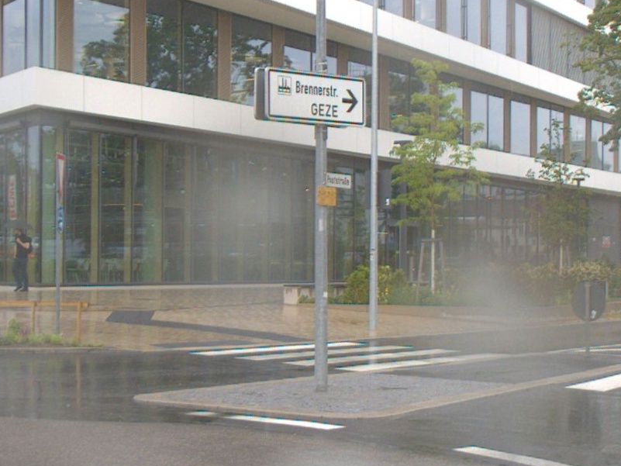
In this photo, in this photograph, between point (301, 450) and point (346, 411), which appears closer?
point (301, 450)

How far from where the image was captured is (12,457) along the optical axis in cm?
917

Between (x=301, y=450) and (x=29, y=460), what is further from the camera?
(x=301, y=450)

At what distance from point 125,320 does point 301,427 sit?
47.0 feet

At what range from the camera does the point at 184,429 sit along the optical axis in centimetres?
1105

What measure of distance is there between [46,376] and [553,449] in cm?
1148

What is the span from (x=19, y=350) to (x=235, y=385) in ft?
17.3

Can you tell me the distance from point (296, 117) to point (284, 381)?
312 cm

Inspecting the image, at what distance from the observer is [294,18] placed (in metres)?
46.0

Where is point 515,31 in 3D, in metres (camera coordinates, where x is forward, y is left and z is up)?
(63.04, -10.20, 9.55)

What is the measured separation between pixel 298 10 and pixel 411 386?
31.2 meters

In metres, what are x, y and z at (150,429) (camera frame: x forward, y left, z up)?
(11.19, 1.44, -1.69)

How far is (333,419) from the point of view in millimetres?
11958

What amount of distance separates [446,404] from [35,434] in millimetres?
4639

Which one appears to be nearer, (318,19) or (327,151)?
(318,19)

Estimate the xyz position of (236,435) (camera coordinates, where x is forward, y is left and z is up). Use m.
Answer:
(10.76, 0.64, -1.66)

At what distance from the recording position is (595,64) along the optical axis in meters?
47.7

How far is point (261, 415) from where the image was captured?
12.2 meters

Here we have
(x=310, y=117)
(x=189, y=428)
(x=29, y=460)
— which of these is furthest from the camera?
(x=310, y=117)

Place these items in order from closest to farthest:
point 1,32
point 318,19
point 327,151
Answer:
point 1,32 → point 318,19 → point 327,151

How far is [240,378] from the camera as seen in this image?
14126 mm

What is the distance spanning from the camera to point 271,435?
10652 mm

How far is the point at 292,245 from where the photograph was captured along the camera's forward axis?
48.7 m
